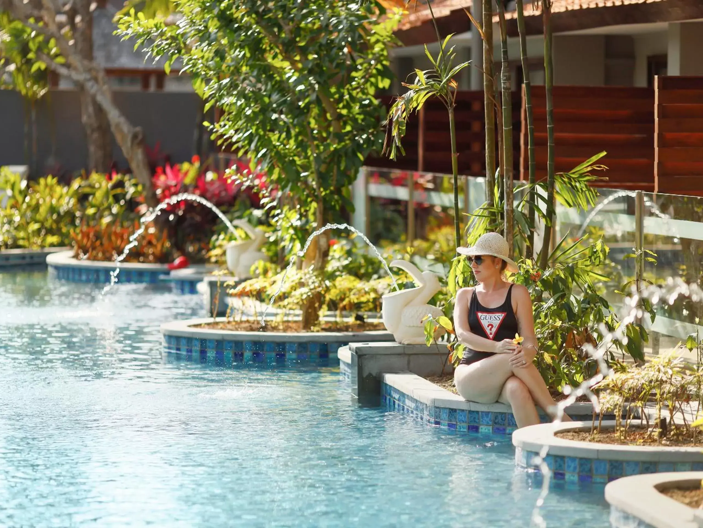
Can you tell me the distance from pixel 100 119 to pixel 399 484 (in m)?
29.7

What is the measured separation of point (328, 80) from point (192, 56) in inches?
54.1

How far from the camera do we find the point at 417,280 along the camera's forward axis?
15728 mm

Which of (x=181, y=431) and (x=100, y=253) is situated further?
(x=100, y=253)

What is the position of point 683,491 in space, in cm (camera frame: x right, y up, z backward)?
(143, -98, -924)

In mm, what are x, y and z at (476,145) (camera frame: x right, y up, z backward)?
(1562, 1473, -26821)

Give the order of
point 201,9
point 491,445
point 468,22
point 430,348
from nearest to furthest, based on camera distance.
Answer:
point 491,445 < point 430,348 < point 201,9 < point 468,22

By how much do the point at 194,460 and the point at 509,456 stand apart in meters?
1.74

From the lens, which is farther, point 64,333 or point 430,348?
point 64,333

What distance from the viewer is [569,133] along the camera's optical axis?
20.8m

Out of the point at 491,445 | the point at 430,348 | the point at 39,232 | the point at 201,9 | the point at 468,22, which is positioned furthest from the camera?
the point at 39,232

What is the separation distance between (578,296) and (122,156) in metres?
26.6

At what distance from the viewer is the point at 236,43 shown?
18773 mm

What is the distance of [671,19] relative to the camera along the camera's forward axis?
2029cm

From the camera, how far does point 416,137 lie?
30876 mm

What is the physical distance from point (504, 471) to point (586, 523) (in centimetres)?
173

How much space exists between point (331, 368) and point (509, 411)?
4707mm

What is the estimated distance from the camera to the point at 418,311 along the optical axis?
15328mm

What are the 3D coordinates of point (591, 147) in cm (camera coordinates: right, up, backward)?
(234, 114, -2100)

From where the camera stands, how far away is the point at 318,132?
20.1 m

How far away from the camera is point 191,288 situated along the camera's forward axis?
2757 cm

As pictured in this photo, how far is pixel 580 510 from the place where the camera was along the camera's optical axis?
392 inches
